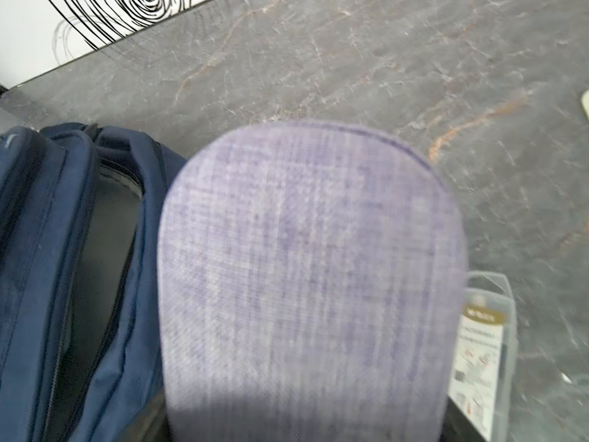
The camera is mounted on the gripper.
Can you tell how far pixel <498, 63> is from the camera? [cm] Number only. Answer: 26.8
Okay, the lavender pouch @ <313, 273> versus pixel <110, 342>: which one's closer to the camera? Answer: lavender pouch @ <313, 273>
what depth is pixel <535, 420> at
[cm] Number only. Answer: 19.3
What's the distance to pixel <142, 228> from the camera position? [cm] Number only. Answer: 22.5
Tell me how far into the scene pixel <367, 247> sits, measured from the camera. [cm] Number only. Answer: 5.4
Which one is more distant from the lens: pixel <171, 331> or pixel <415, 142>? Answer: pixel <415, 142>
